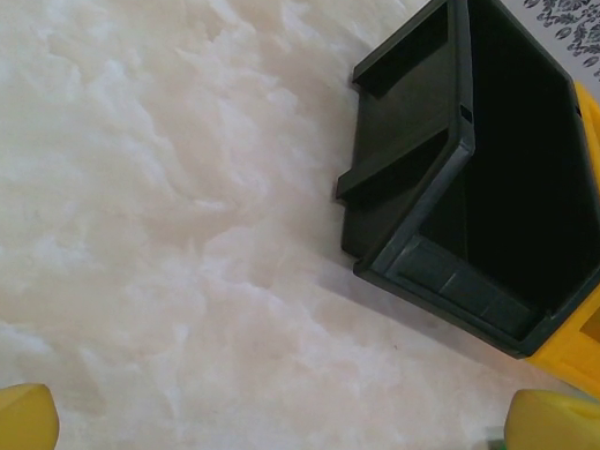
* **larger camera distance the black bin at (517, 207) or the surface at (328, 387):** the black bin at (517, 207)
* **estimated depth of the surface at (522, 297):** 23cm
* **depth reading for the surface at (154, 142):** 19cm
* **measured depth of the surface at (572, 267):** 23cm
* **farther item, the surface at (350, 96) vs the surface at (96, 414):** the surface at (350, 96)
